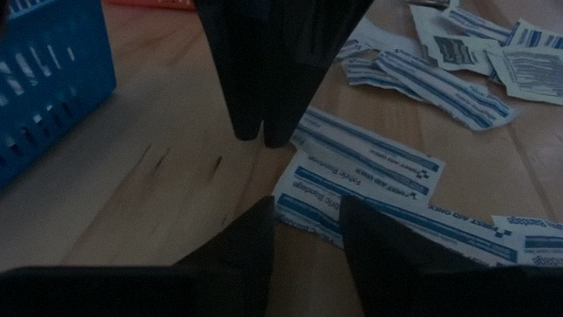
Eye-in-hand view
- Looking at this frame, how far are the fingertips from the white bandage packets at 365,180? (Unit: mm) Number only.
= 32
